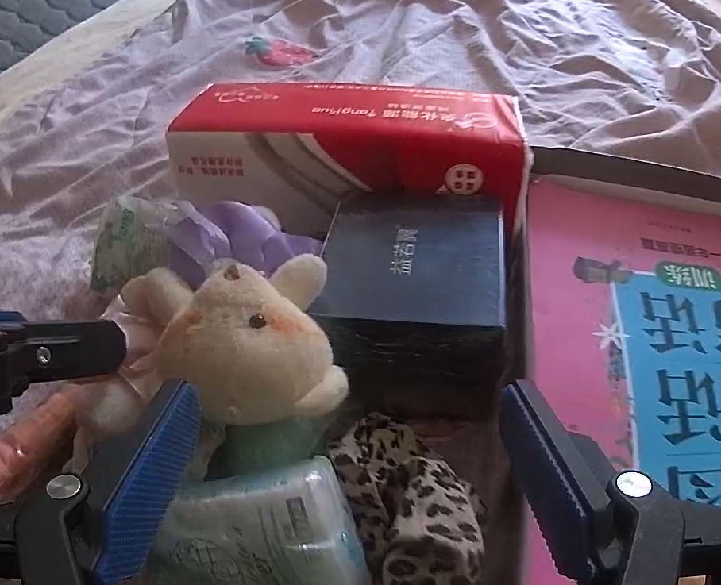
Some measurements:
The camera is separated from the green tissue packet seen at 267,539 by 5.0 inches.
Ranking point 155,450 and the plush seen at 251,348 by depth, the farther comes out as the plush seen at 251,348.
The leopard-print cloth seen at 410,515 is at a depth of 5.3 inches.
